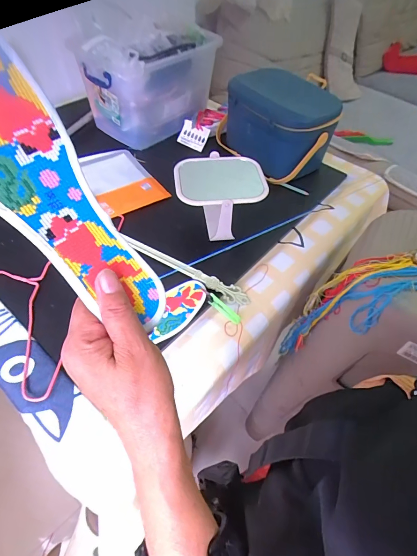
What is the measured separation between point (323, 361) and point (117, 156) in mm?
678

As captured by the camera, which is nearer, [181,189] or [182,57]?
[181,189]

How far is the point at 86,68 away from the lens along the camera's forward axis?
730mm

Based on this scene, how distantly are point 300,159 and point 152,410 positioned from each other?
776 millimetres

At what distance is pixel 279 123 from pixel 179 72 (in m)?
0.28

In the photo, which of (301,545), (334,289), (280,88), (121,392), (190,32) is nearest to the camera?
(121,392)

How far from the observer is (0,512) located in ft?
3.38

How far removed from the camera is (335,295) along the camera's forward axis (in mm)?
557

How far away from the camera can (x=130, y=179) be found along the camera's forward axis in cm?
77.1

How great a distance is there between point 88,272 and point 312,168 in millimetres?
774

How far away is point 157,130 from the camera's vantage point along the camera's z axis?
0.84 m

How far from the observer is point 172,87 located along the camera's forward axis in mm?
791

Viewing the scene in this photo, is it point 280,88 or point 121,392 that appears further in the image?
point 280,88

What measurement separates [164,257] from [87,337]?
16.01 inches

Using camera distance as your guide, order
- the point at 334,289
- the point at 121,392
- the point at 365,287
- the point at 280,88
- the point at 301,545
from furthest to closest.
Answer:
the point at 280,88 → the point at 334,289 → the point at 365,287 → the point at 301,545 → the point at 121,392

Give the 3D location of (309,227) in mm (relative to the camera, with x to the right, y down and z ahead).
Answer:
(227, -112, 710)

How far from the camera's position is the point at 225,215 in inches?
23.31

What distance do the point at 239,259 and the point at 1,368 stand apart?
53.0cm

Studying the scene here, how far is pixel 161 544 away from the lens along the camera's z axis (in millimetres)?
194

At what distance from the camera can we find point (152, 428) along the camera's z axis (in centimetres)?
19.9

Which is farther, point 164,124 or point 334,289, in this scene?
point 164,124

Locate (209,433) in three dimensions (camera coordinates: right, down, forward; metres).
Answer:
(0.004, 0.555, 1.133)

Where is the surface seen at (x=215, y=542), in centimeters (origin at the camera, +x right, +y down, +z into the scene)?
(0.4, 17.4, 20.9)
